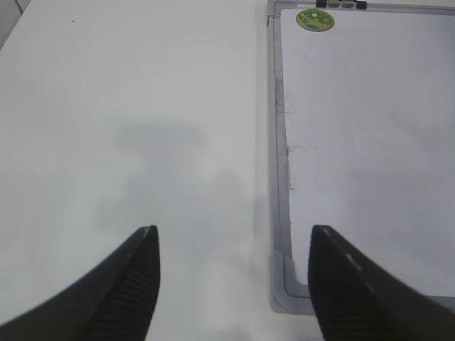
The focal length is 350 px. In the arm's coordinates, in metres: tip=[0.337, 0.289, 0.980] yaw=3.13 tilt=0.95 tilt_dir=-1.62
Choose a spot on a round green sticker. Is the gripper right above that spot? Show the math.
Round green sticker: pixel (316, 20)
Going straight down, the gripper lands at: (216, 325)
Gap right in the picture ≈ 0.122 m
Gap up in the picture ≈ 0.373 m
Picture right, in the arm's axes = (cos(yaw), sin(yaw)) = (cos(3.13), sin(3.13)) = (-1.000, 0.012)
Picture up, in the arm's axes = (-sin(yaw), cos(yaw)) = (-0.012, -1.000)
Move = gap right × picture right + gap up × picture up = 0.122 × (-1.000, 0.012) + 0.373 × (-0.012, -1.000) = (-0.126, -0.372) m
Target = tip + move = (0.337, 0.289) + (-0.126, -0.372) = (0.211, -0.083) m
Length of the move = √((-0.126)² + (-0.372)²) = 0.393 m
Lined up (within 0.02 m)? 0.393 ≥ 0.02, so no
